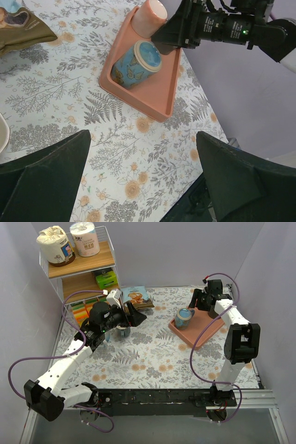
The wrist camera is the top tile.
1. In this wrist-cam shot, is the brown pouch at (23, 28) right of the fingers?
No
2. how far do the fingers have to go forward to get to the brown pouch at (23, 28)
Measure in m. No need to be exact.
0.25
